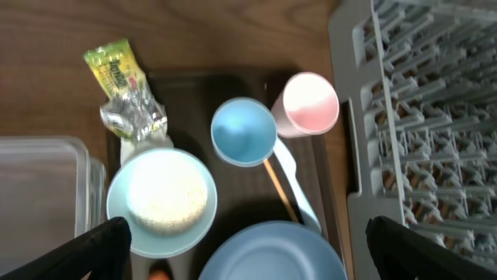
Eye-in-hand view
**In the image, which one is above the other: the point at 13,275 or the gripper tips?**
the gripper tips

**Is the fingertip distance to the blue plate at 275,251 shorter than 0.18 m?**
no

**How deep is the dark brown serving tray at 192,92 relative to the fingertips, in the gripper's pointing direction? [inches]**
11.1 in

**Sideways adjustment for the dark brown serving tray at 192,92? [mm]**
left 82 mm

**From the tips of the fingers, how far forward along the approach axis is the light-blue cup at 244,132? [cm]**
25.0 cm

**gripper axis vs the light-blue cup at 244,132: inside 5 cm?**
no

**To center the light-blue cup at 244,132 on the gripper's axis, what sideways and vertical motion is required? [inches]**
left 0.3 in, then down 2.9 in

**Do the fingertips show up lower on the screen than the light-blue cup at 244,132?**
yes

